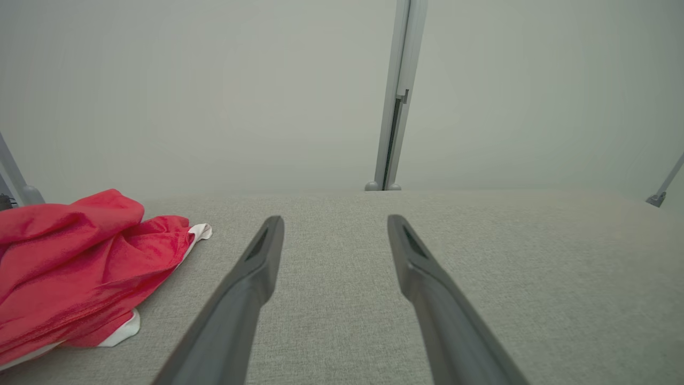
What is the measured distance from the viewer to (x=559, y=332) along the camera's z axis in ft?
0.740

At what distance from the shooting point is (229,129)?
67.1 cm

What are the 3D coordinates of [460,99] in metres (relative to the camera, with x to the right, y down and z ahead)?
(0.317, -0.280, 0.690)

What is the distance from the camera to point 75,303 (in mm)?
174

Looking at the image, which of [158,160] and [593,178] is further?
[593,178]

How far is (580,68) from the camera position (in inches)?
26.58

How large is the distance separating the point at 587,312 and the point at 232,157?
750mm

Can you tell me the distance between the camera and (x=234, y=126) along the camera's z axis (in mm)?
670

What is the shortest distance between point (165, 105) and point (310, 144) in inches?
14.34

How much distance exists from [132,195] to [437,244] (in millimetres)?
817

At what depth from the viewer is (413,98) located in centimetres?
67.7

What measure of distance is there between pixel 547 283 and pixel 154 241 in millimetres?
429

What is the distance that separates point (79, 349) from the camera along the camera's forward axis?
0.191 meters

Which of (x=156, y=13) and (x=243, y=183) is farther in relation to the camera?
(x=243, y=183)

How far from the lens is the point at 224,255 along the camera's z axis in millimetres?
293

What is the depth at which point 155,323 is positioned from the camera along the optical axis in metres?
0.216

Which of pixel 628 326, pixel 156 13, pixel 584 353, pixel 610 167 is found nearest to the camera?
pixel 584 353

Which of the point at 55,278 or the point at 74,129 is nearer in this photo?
the point at 55,278

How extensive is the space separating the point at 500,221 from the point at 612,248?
0.153m

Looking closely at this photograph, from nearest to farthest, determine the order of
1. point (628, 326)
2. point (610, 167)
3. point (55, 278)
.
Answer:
1. point (55, 278)
2. point (628, 326)
3. point (610, 167)

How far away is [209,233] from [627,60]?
1115 millimetres

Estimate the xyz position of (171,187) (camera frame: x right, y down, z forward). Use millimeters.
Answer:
(-481, -49, 729)

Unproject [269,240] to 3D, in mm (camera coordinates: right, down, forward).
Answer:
(-25, 12, 90)
